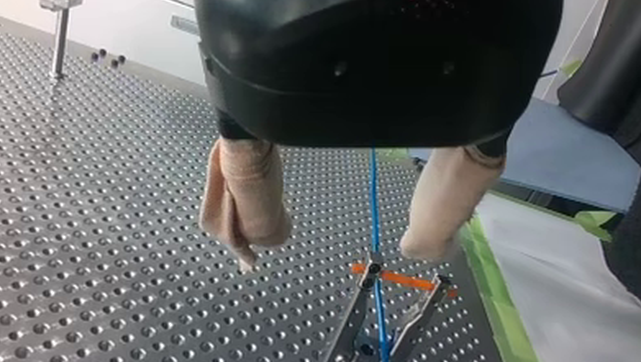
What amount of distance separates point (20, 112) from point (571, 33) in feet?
4.519

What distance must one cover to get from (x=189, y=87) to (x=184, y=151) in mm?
232

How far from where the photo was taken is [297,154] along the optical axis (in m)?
0.691

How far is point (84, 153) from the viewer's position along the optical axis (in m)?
0.506

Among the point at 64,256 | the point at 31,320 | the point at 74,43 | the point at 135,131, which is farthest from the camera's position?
the point at 74,43

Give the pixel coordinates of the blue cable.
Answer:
(372, 195)

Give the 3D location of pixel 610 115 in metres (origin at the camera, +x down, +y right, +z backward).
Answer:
(-0.158, 0.701, -1.210)

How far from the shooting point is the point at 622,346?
55.2 centimetres

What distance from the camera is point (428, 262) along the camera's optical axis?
21.47 inches

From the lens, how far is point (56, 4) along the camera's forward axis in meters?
0.562

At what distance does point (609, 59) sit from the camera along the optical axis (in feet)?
3.922

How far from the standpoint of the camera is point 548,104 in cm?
128.3

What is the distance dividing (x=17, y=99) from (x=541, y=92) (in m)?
1.343

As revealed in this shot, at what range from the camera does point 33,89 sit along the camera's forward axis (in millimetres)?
590

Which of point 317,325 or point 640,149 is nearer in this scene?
point 317,325

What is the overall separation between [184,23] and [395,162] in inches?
26.84

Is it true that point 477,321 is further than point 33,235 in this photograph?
Yes

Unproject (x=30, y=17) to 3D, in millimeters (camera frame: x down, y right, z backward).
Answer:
(-292, -517, -900)
